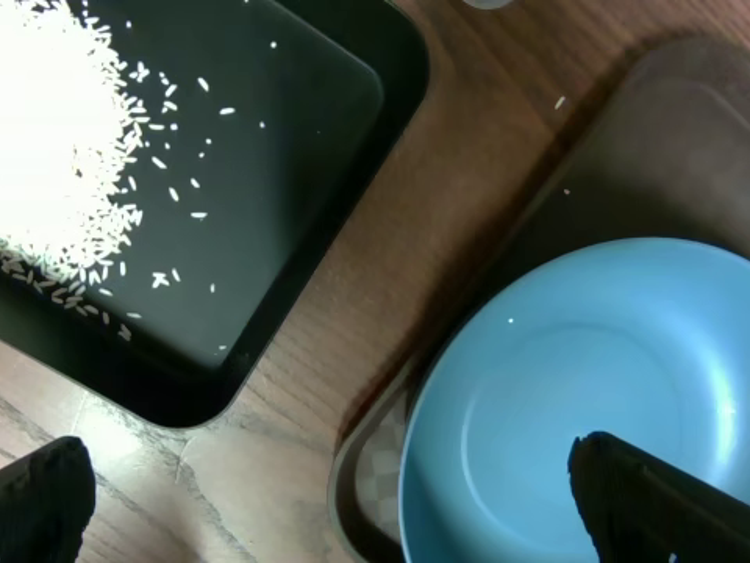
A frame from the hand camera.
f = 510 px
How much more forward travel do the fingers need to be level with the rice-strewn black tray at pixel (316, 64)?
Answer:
17.6 cm
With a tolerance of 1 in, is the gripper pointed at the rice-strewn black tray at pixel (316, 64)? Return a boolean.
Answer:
False
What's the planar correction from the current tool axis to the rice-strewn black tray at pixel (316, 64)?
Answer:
0.5 cm left, 6.0 cm up
